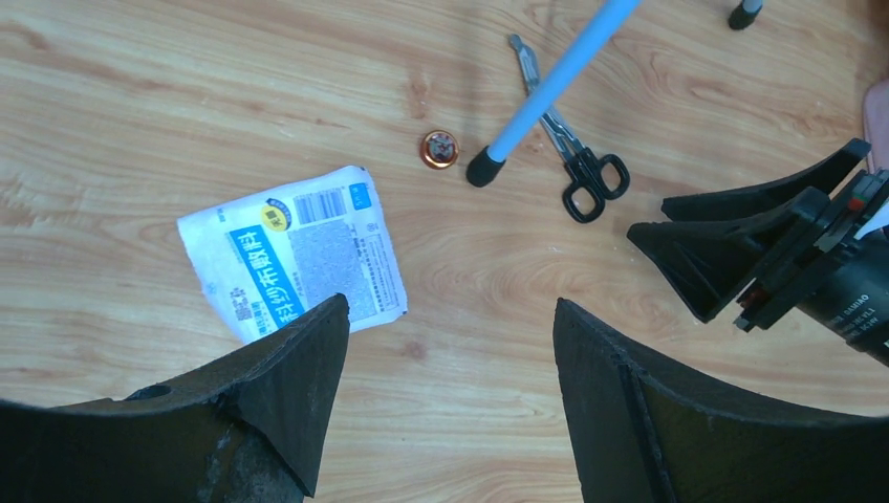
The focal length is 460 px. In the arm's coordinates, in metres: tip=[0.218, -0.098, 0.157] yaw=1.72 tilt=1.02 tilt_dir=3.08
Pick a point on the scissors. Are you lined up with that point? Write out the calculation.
Scissors: pixel (584, 167)
Going straight down, the gripper lands at: (379, 303)
Error right in the image: about 0.153 m
Error up in the image: about 0.102 m
Image right, in the arm's axes = (cos(yaw), sin(yaw)) = (cos(1.72), sin(1.72)) = (-0.149, 0.989)
Image up, in the arm's axes = (-sin(yaw), cos(yaw)) = (-0.989, -0.149)
Move = error right * image right + error up * image up = 0.153 * (-0.149, 0.989) + 0.102 * (-0.989, -0.149) = (-0.124, 0.136) m
Target = tip + move = (0.218, -0.098) + (-0.124, 0.136) = (0.094, 0.038) m
Length of the move = sqrt((-0.124)^2 + 0.136^2) = 0.184 m
Lined up (within 0.02 m)? 0.184 >= 0.02, so no
